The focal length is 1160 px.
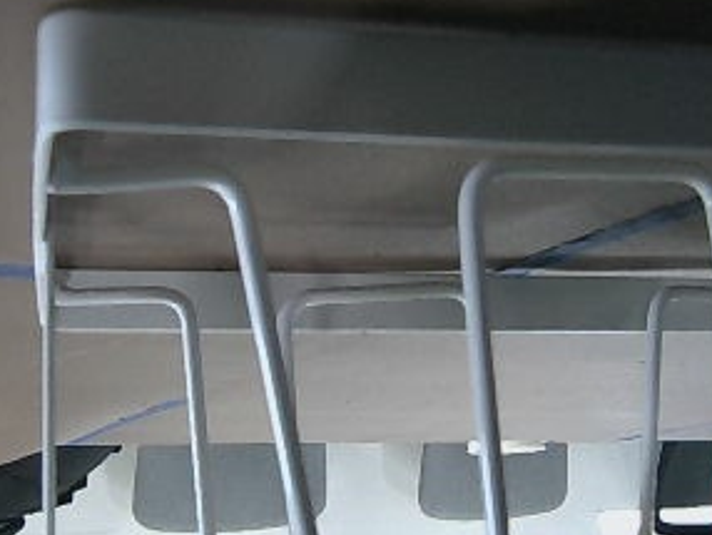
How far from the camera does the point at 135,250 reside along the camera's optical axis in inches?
9.65

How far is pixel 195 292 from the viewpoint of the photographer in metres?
0.264

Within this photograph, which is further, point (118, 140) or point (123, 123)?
point (118, 140)

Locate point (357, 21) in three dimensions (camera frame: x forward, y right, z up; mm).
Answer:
(145, 0, 30)

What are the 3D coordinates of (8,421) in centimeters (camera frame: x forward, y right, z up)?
(51.5, -15.5, -6.9)

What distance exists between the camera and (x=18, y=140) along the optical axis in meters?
0.179

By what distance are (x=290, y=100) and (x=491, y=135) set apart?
0.026 meters

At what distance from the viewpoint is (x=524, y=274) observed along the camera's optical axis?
0.285 meters

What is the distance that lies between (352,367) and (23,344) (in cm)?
12.7

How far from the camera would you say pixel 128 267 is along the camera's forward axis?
25.8cm

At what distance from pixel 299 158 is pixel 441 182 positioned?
0.103 ft

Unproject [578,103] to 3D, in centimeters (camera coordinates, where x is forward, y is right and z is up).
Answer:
(15.0, 2.9, 2.1)

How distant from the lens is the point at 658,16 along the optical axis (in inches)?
5.83

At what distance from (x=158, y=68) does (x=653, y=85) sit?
6.5 cm

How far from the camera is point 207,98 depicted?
137 millimetres

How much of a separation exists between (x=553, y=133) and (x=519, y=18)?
0.049 feet

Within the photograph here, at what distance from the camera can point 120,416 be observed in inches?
21.16

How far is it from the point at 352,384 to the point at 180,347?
0.118 m

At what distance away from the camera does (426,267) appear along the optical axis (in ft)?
0.894
